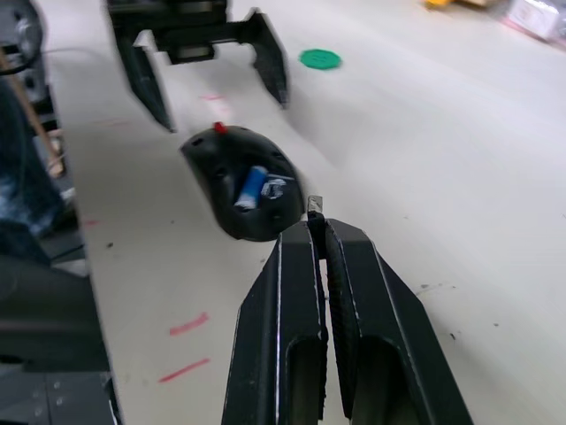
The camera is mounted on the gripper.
Is the surface at (562, 27) nearer the camera than the surface at (209, 320) is? Reply YES or NO. NO
What distance separates the small metal receiver at pixel (313, 204) from the camera (inches)? 4.9 inches
What is the distance between the camera and the surface at (69, 330) (inches)? 13.9 inches
Work out which of the surface at (246, 237) and the surface at (38, 190) is closer to the camera. the surface at (246, 237)
